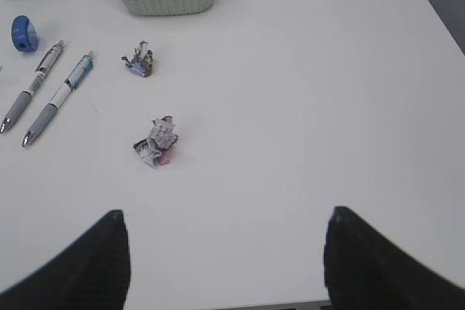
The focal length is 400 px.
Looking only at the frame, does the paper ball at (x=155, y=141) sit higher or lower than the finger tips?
higher
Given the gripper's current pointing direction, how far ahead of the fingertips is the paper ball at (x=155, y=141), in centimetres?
24.8
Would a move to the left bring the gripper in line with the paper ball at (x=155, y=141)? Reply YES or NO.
YES
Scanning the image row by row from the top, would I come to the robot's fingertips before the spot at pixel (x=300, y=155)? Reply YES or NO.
NO
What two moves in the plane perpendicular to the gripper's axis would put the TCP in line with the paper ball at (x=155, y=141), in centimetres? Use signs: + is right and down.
[-6.3, 9.0]
